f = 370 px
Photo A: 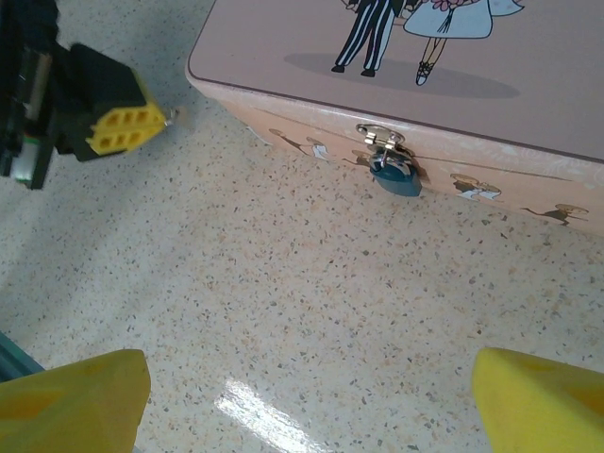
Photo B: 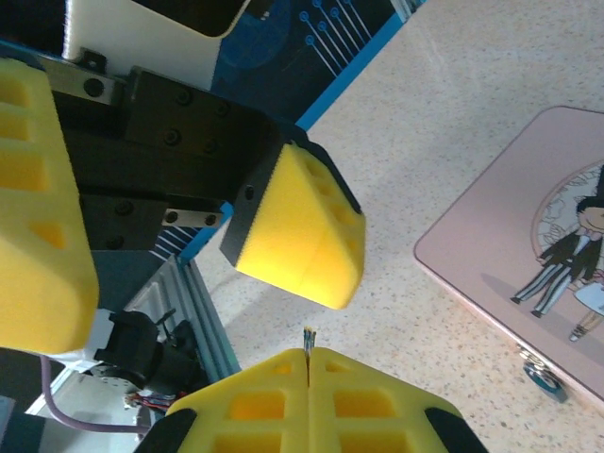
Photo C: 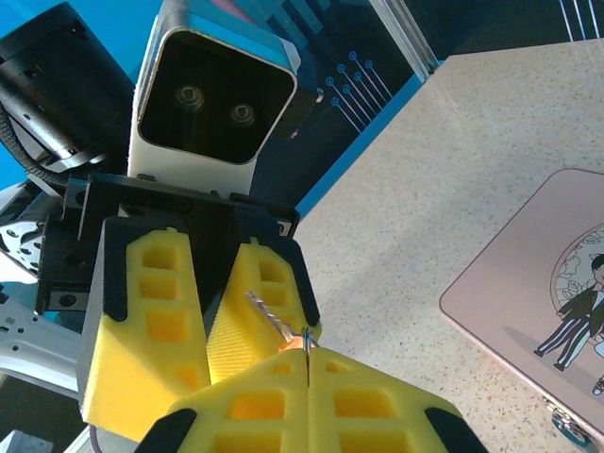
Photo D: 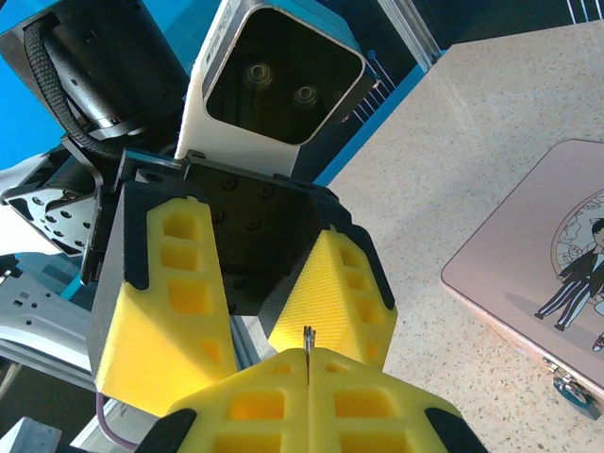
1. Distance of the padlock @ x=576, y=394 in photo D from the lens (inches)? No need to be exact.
10 inches
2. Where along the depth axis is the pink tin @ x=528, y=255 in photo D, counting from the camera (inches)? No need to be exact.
11 inches
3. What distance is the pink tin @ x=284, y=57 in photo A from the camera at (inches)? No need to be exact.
7 inches
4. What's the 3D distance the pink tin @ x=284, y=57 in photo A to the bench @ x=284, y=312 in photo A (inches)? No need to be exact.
6 inches
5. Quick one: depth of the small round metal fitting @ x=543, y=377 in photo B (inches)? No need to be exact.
9 inches
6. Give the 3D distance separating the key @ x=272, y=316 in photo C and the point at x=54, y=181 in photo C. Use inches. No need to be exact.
6 inches
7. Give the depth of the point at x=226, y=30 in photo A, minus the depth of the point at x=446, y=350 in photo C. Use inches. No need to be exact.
-8 inches
